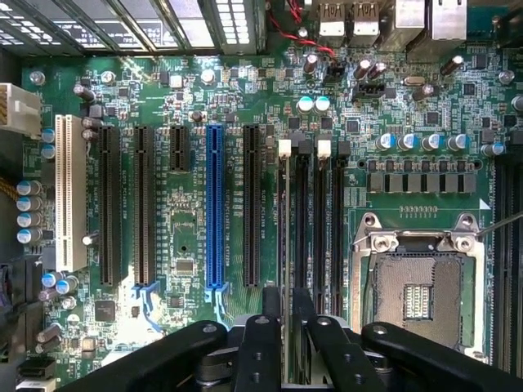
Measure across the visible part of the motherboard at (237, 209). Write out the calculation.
Actual size ~ 27.1 cm
Endpoints: (19, 221), (494, 196)
Size in pixels = sqrt((494 - 19)**2 + (221 - 196)**2) = 476 px
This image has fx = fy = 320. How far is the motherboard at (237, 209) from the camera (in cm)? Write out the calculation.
Distance from the camera = focal length * actual size / size in pixels = 320 * 27.1 / 476 = 18.2 cm
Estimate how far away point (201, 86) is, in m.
0.186
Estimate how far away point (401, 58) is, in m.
0.183
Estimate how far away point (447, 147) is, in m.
0.183
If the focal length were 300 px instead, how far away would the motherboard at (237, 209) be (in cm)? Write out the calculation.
Distance from the camera = focal length * actual size / size in pixels = 300 * 27.1 / 476 = 17.1 cm
